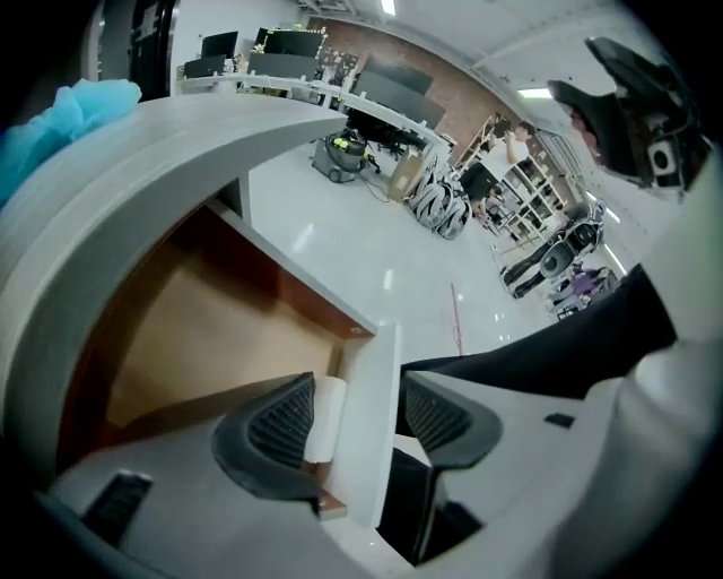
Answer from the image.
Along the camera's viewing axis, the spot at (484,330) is 1.239 meters out.
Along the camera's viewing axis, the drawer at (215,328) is 0.128 meters out.
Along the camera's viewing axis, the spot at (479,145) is 3.158 meters out.
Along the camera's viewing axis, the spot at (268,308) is 0.167 meters out.
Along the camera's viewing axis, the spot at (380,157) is 2.441 meters out.
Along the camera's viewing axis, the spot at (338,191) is 1.400 meters out.
